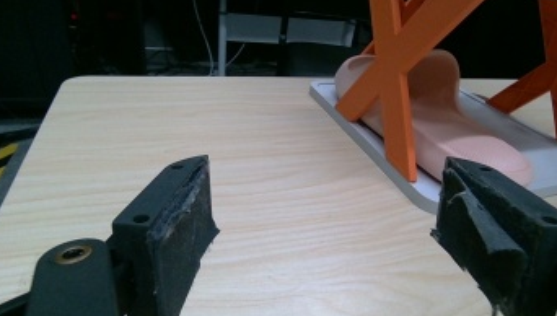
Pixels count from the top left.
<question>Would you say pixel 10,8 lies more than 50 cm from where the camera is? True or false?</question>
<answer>true</answer>
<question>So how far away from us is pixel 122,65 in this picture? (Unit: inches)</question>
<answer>About 67.8 in from the camera.</answer>
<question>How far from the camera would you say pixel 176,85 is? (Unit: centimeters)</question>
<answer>The depth is 43.7 cm.</answer>
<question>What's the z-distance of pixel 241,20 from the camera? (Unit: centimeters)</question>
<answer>193.7 cm from the camera.</answer>
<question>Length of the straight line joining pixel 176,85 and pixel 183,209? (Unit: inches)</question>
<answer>15.1 in or so.</answer>
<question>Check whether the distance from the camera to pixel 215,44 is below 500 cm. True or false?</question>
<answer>true</answer>
